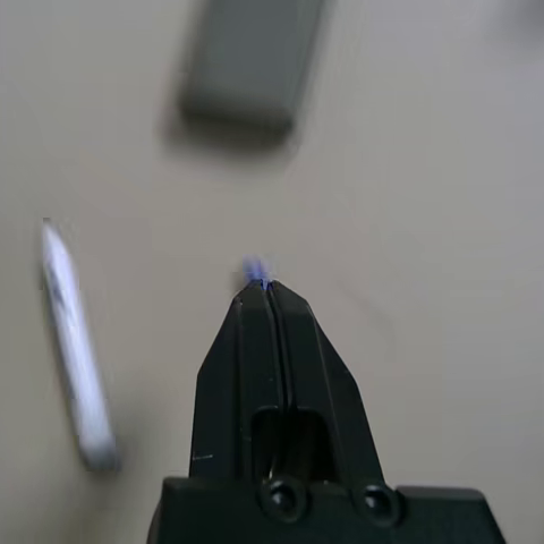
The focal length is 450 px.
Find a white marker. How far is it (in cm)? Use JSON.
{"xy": [90, 410], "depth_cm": 20.5}
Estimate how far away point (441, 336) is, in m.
0.206
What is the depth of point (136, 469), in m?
0.206
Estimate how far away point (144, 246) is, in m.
0.226
